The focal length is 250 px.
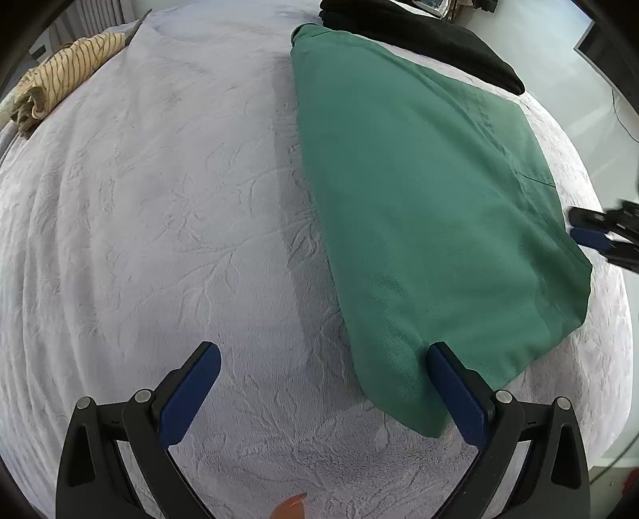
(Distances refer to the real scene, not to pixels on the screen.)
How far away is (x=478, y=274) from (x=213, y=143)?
0.674 ft

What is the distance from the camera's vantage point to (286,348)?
0.386 ft

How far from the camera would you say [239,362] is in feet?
0.371

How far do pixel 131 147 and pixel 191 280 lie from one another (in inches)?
6.74

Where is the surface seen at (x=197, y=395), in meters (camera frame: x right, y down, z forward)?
(-0.047, 0.049, 0.077)

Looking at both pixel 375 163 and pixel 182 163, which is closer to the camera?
pixel 375 163

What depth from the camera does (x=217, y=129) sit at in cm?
17.2

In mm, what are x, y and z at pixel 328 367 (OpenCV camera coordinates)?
(5, 50, 116)

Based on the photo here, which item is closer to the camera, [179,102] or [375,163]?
[375,163]

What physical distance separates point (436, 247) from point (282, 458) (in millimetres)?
131

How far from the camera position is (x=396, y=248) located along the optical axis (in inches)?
4.01

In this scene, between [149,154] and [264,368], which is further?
[149,154]

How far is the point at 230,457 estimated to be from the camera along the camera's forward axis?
0.311 feet

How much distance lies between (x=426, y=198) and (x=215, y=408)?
15.2 centimetres

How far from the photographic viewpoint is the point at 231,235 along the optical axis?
5.39 inches

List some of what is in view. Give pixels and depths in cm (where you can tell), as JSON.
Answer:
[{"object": "striped tan garment", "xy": [64, 80]}, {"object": "pale bed cover", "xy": [160, 220], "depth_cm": 14.0}, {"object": "floor", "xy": [591, 80]}, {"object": "green garment", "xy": [419, 208], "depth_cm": 10.9}, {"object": "folded black garment", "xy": [431, 44]}]

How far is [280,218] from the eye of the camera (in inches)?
5.61

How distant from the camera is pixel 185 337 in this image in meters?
0.116
